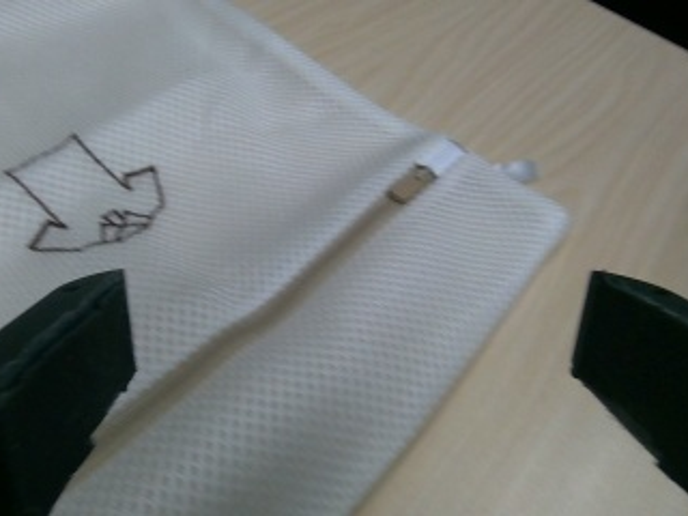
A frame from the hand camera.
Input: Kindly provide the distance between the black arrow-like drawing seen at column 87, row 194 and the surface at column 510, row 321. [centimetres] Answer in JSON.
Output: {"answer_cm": 19.5}
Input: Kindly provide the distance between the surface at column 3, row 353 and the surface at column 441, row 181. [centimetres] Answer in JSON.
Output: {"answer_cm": 20.1}
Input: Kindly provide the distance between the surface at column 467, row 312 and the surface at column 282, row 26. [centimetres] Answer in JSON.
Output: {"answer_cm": 22.0}
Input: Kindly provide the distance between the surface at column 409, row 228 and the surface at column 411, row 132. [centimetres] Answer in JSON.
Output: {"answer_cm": 6.9}
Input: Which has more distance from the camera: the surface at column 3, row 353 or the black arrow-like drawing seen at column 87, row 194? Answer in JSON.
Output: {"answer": "black arrow-like drawing seen at column 87, row 194"}
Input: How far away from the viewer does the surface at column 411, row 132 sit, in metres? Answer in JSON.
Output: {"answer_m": 0.254}
